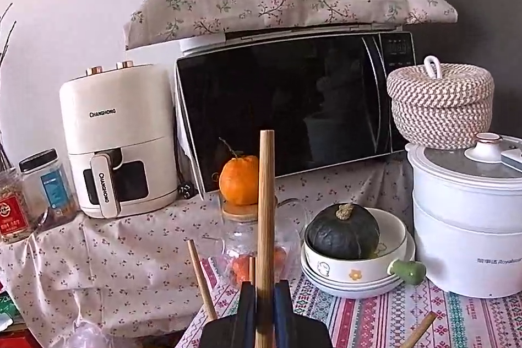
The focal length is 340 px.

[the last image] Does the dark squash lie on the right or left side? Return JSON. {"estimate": "right"}
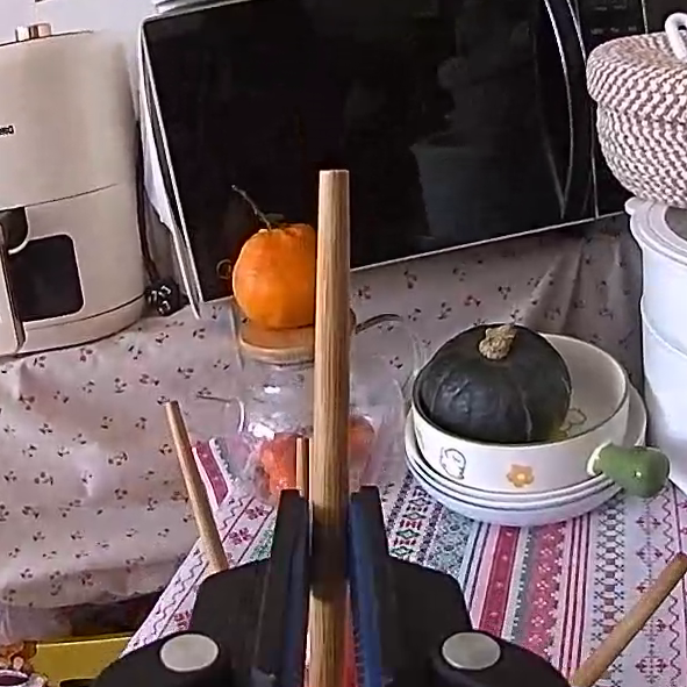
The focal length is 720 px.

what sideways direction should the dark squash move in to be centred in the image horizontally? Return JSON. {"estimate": "left"}
